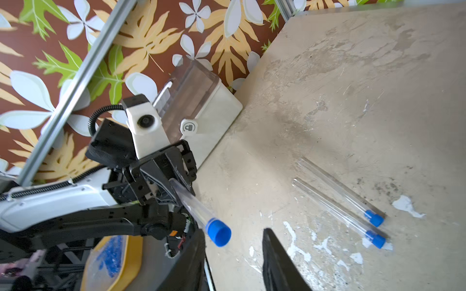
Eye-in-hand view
1. If something struck the tube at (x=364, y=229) on its right as seen in the photo, would the tube move toward the edge or the middle of the frame?
Options: the middle | the edge
the middle
2. Of the two ends of the x-interval covering the blue stopper at (x=219, y=231) and the tube, which, right or left, is set by the tube?
Options: right | left
right
3. In a mirror-image copy of the picture, is the blue stopper at (x=219, y=231) farther left than the bright-blue stopper at (x=377, y=239)?
Options: yes | no
no
4. Pushing it toward the image centre, which direction does the bright-blue stopper at (x=377, y=239) go: right or left?
Options: right | left
left
5. Pulled directly away from the camera, would the bright-blue stopper at (x=377, y=239) lead the way ahead of the blue stopper at (x=219, y=231)?
Options: no | yes
yes
